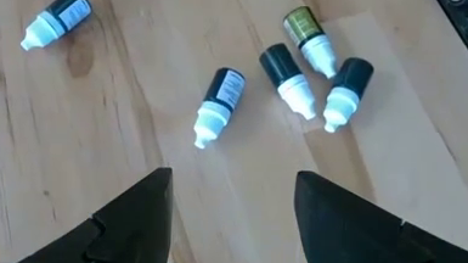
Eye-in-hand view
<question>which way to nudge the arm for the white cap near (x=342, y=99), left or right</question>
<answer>Right.</answer>
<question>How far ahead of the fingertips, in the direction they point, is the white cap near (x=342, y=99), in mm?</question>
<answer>126 millimetres.</answer>
